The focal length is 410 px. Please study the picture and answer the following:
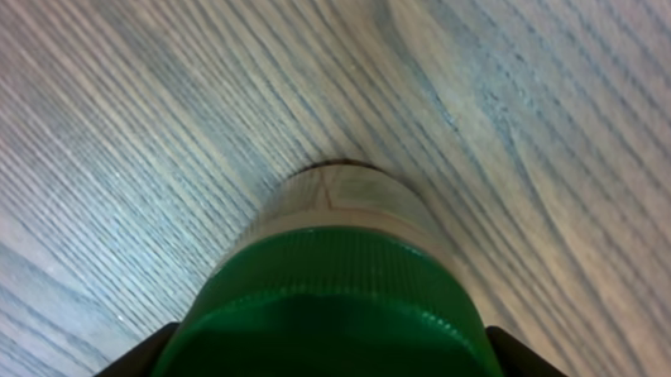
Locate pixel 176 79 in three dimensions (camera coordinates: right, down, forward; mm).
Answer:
(-53, -37, 138)

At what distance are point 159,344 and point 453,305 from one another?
5.6 centimetres

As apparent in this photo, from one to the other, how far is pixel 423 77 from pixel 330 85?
3.0cm

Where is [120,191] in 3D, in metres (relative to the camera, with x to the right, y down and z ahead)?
(-0.079, 0.001, 0.150)

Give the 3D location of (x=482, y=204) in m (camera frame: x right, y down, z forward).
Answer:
(0.051, 0.006, 0.142)

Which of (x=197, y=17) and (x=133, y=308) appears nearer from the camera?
(x=197, y=17)

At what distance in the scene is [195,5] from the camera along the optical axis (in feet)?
0.431

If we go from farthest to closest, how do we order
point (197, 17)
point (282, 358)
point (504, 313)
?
point (504, 313)
point (197, 17)
point (282, 358)

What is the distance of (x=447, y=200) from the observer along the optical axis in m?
0.143

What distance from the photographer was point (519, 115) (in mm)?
134

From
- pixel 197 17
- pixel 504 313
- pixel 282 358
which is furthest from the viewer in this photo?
pixel 504 313

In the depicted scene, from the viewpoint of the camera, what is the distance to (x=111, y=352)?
6.67 inches

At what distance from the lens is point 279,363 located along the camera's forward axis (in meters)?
0.066

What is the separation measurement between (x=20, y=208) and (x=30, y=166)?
18mm

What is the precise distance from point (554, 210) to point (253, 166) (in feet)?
0.348

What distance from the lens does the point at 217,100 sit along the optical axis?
5.47 inches

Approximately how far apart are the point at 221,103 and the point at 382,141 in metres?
0.056

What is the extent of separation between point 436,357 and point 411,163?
0.275 feet

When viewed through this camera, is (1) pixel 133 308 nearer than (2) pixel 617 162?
No

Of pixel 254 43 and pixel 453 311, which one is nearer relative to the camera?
pixel 453 311

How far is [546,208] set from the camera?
141 mm

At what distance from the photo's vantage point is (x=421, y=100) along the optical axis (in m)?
0.135

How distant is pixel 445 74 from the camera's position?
13.2 centimetres
